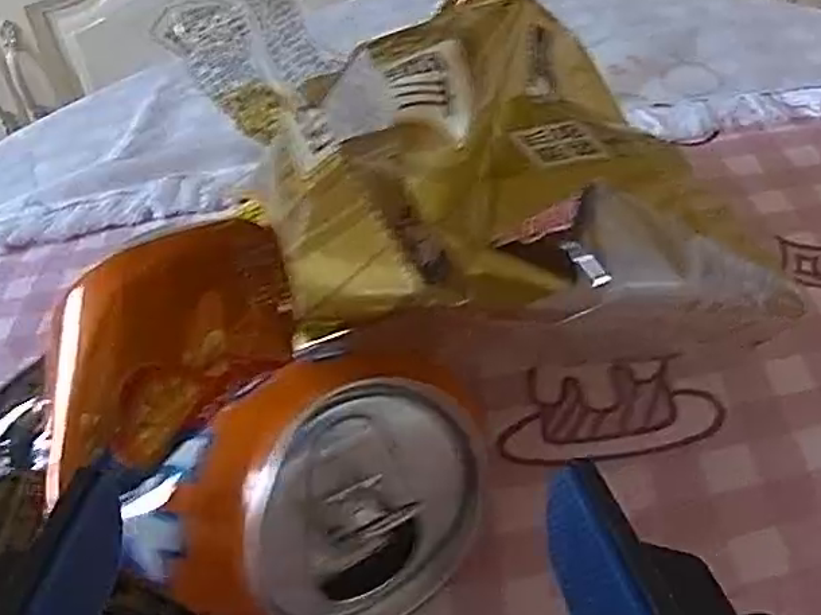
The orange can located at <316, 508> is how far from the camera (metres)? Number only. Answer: 0.142
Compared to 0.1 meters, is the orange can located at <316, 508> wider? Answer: no
